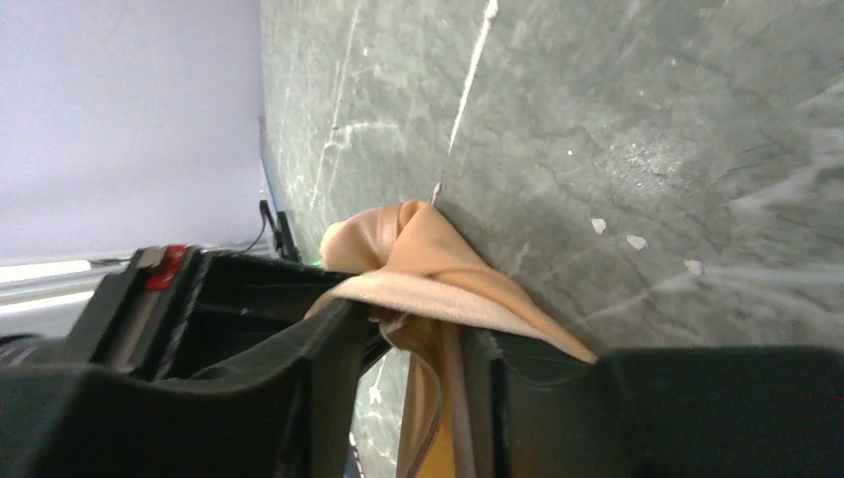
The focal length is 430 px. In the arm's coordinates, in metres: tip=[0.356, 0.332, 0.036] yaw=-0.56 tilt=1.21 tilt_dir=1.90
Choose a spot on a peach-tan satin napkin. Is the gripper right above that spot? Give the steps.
Peach-tan satin napkin: at (432, 289)
Spot straight below the gripper: (474, 280)
Error right in the image ~ 0.020 m, ignoring height (the point only appears left of the landing spot because of the viewpoint)
Error up in the image ~ 0.008 m, ignoring height (the point only appears below the landing spot because of the viewpoint)
Image right, in the arm's axes = (cos(yaw), sin(yaw)) = (cos(-0.56), sin(-0.56)) = (0.847, -0.531)
Image up, in the arm's axes = (-sin(yaw), cos(yaw)) = (0.531, 0.847)
Move = error right * image right + error up * image up = 0.020 * (0.847, -0.531) + 0.008 * (0.531, 0.847) = (0.021, -0.004) m
Goal = tip + move = (0.356, 0.332) + (0.021, -0.004) = (0.377, 0.328) m
Distance to move = sqrt(0.021**2 + (-0.004)**2) = 0.021 m
Lined up (within 0.02 m)? 0.021 >= 0.02, so no
